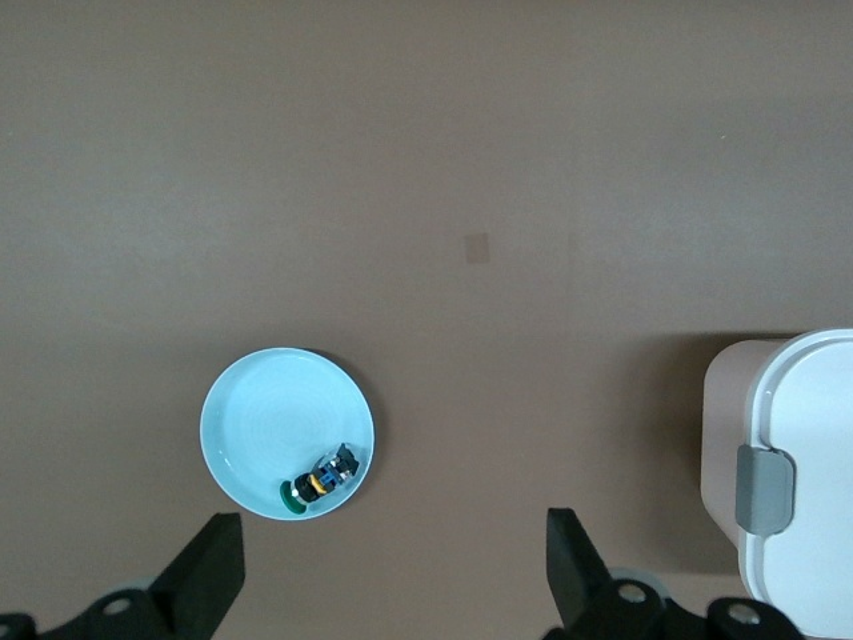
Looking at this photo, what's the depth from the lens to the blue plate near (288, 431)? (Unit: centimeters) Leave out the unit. 55.2
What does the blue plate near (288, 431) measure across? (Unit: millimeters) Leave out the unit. 185
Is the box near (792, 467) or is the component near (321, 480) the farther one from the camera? component
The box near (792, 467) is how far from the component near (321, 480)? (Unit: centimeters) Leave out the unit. 40.4
